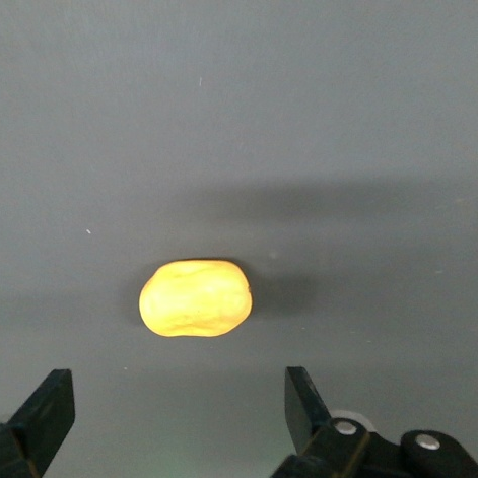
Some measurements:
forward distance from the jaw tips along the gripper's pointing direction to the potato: 5.5 inches
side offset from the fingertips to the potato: right by 0.1 inches
